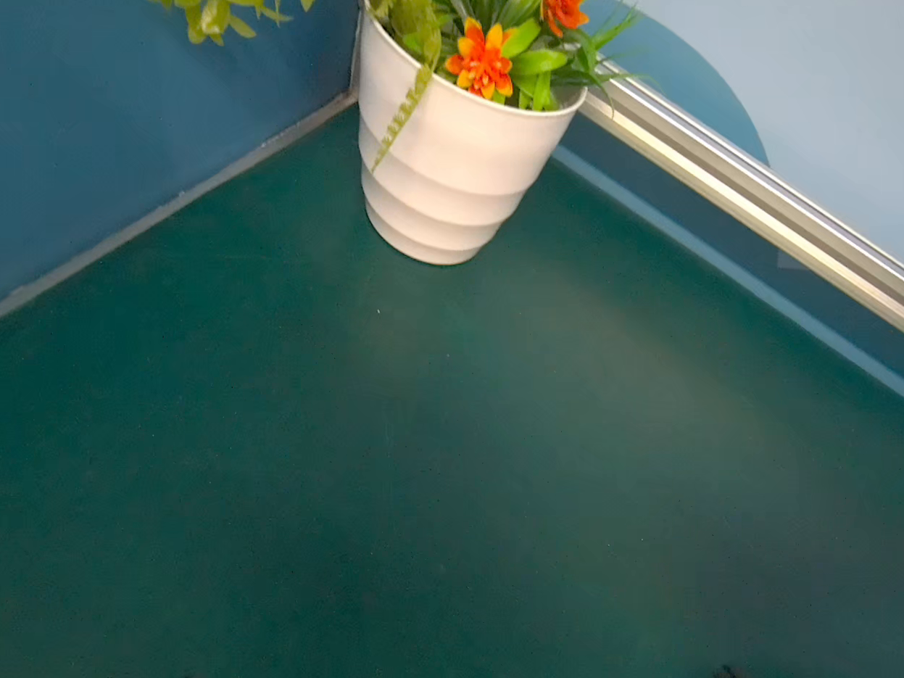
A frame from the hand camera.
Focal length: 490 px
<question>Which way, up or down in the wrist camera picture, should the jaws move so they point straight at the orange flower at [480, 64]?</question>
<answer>Up.</answer>
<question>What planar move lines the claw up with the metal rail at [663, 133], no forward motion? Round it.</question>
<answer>0.16 m to the right; 0.09 m up.</answer>
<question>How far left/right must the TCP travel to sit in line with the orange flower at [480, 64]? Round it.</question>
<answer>0.01 m to the right.</answer>
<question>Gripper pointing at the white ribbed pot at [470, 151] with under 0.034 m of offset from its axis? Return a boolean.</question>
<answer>False</answer>
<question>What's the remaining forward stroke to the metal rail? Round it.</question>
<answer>0.36 m.</answer>
